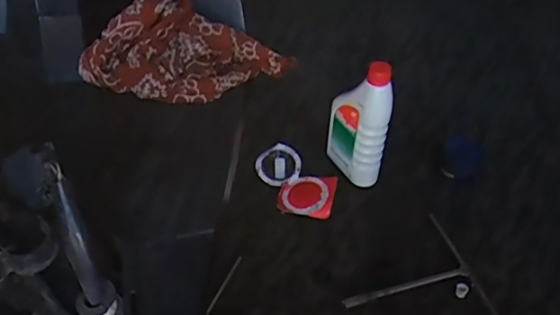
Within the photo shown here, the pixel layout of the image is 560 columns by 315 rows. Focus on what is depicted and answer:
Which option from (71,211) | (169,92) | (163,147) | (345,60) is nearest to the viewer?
(71,211)

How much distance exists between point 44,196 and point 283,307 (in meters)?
0.482

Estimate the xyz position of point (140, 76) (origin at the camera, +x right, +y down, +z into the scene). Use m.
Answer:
(-0.124, -0.072, 0.472)

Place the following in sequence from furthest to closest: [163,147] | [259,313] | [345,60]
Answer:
[345,60] > [259,313] > [163,147]

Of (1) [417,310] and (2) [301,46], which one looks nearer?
(1) [417,310]

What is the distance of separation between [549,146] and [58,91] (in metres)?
0.694

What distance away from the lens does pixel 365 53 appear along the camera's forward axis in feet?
3.236

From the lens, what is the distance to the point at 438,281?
669 millimetres

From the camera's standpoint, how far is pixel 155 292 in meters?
0.267

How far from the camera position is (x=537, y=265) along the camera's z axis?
0.695 m

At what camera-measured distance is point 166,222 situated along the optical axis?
1.052 ft

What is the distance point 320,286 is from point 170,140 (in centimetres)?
34.4

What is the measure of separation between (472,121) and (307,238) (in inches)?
13.30

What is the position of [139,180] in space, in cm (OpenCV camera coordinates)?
(-9.6, 1.6, 36.3)

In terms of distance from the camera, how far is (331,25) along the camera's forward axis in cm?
103.1

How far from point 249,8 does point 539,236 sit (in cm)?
78.6

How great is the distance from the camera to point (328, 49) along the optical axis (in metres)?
1.063

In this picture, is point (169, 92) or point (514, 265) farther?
point (514, 265)

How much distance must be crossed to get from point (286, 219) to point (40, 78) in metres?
0.378

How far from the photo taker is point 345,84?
1.049 m

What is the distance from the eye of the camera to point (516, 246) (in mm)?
710

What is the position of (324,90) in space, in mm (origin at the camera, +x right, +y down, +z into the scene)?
(76, -114, 901)

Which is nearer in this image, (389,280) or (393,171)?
(389,280)
